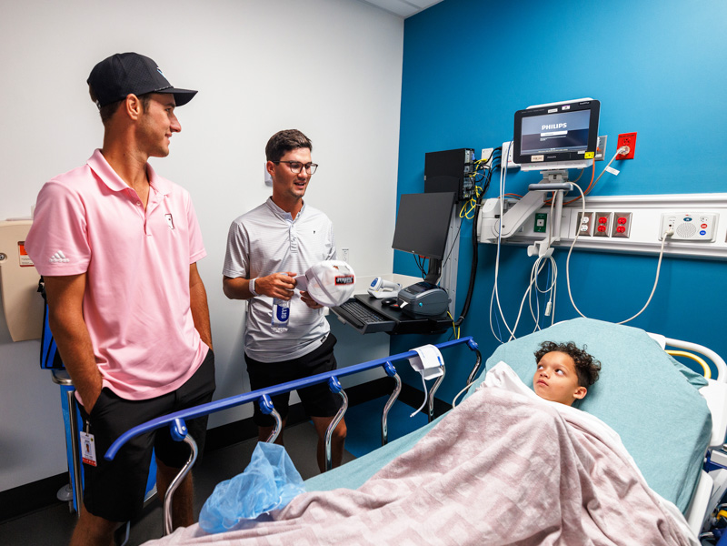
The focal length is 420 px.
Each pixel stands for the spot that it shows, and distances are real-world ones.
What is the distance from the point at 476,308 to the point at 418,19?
2.10m

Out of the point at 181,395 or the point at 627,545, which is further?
the point at 181,395

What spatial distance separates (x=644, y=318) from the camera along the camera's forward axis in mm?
1994

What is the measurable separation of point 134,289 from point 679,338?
2.23 m

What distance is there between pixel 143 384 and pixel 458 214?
2.11 m

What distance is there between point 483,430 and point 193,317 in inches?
43.6

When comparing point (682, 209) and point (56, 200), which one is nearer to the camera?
point (56, 200)

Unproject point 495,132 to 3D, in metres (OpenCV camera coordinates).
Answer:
(0.80, -0.85, 2.53)

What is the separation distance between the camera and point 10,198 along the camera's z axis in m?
1.82

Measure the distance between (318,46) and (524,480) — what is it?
8.80ft

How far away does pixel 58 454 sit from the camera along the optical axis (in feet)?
6.80

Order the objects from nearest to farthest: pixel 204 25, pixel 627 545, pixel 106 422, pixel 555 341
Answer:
pixel 627 545 → pixel 106 422 → pixel 555 341 → pixel 204 25

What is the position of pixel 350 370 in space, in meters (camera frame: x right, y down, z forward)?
(-0.04, 0.32, 1.39)

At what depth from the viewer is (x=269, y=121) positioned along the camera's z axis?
8.37 feet

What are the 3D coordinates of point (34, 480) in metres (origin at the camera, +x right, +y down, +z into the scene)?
(-1.59, 1.00, 2.02)

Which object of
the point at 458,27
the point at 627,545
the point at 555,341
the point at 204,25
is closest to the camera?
the point at 627,545

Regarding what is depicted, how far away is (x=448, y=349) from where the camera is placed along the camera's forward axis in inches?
117

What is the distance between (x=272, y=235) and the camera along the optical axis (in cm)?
189

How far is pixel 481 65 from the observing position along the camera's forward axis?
8.55ft

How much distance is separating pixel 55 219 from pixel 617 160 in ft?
7.49

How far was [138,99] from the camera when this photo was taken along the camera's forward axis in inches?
50.8

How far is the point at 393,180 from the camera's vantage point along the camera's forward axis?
3258 millimetres

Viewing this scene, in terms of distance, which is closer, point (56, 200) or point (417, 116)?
point (56, 200)
